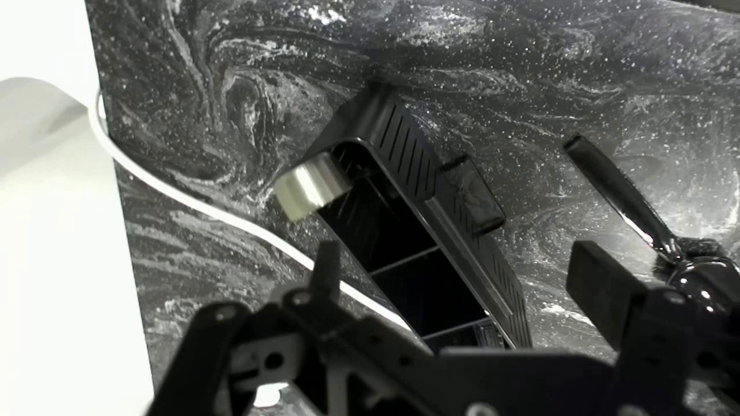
Depth reading at the black spoon, in meters? approx. 0.348 meters
i need the depth for the silver-ended utensil
Give it in meters. approx. 0.240 meters
i wonder if the silver-ended utensil is wider than 0.026 meters
True or false? true
Please tell me the depth of the narrow black holder as seen from the camera. Give it in meters. approx. 0.374 meters
